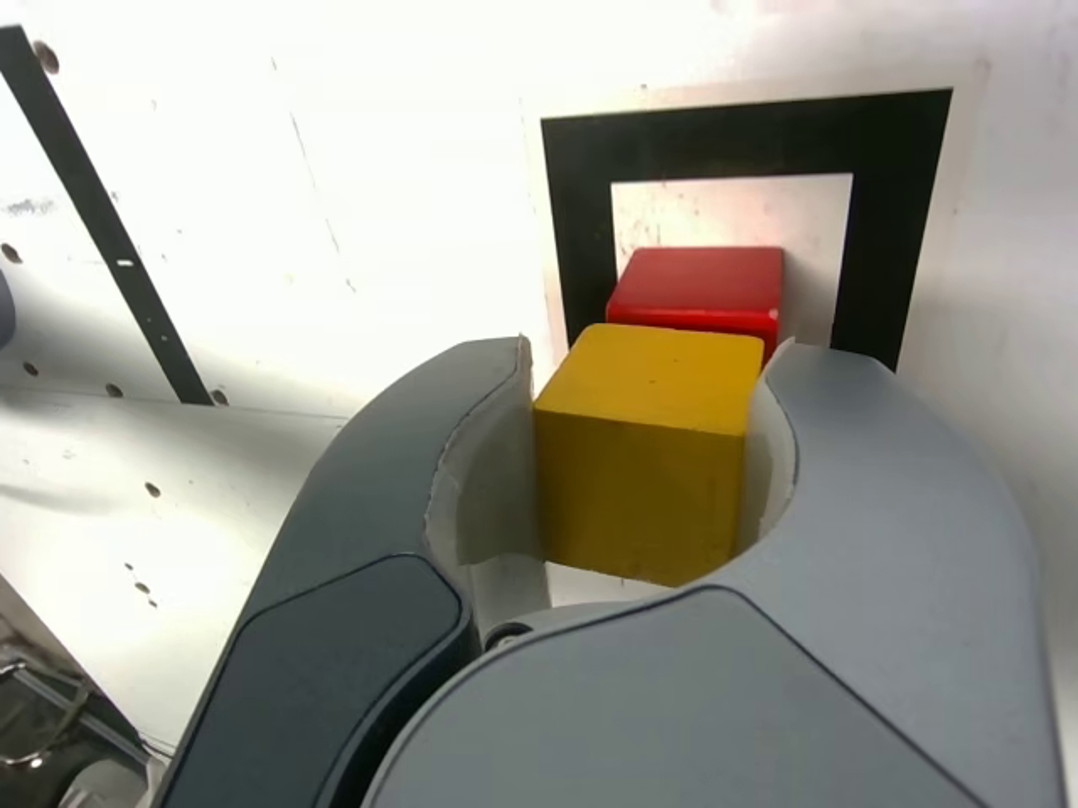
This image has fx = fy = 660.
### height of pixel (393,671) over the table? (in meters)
0.150m.

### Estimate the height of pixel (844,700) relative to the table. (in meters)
0.146m.

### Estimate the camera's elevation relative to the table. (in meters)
0.180m.

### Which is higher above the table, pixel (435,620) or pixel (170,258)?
Pixel (435,620).

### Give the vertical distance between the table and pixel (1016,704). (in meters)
0.142m.

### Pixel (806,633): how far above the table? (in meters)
0.140m.

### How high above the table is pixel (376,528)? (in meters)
0.134m.

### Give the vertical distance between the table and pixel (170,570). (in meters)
0.000m.

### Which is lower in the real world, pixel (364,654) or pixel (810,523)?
Pixel (810,523).

